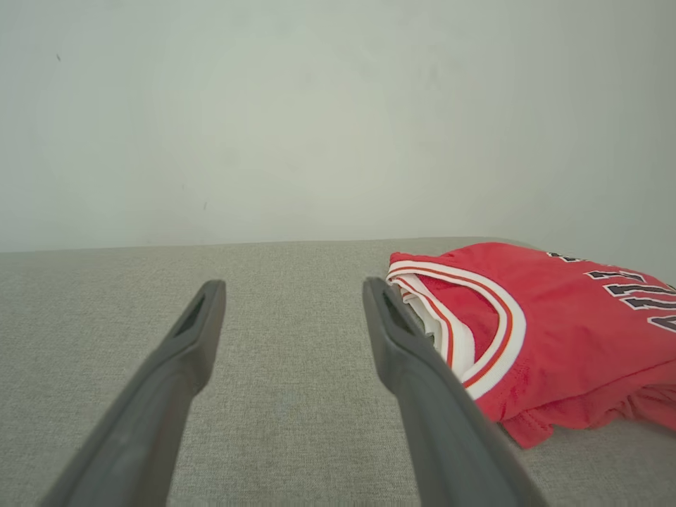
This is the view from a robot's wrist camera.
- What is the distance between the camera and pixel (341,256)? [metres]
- The depth is 0.424 m.
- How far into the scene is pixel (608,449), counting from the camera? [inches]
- Looks like 8.4 in.
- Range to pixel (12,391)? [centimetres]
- Estimated at 21.6 cm.
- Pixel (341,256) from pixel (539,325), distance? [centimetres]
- Around 23.3 cm, point to point.
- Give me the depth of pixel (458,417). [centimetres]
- Close to 6.9 cm.
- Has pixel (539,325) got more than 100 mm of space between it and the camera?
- Yes.
